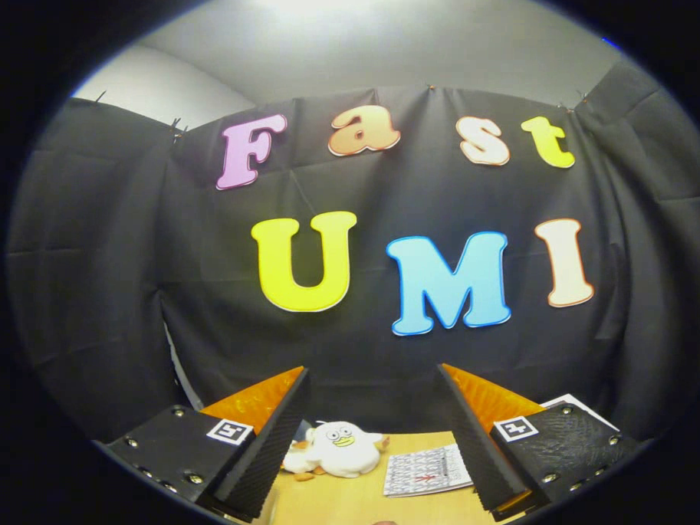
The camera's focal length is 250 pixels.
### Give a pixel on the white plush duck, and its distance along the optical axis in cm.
(336, 447), 39.7cm

